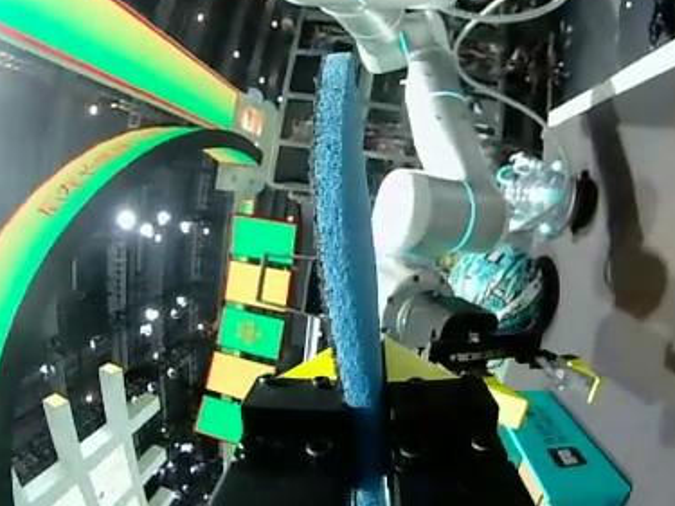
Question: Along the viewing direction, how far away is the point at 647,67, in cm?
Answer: The point at 647,67 sits about 41.3 cm away.

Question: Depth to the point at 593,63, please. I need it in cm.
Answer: Around 165.5 cm.

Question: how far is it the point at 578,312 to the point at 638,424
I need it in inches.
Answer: Straight line: 11.3 in.

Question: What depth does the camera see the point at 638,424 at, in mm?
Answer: It's about 378 mm away.

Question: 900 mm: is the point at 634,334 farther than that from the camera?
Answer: No.

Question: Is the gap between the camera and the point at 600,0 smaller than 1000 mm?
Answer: No.

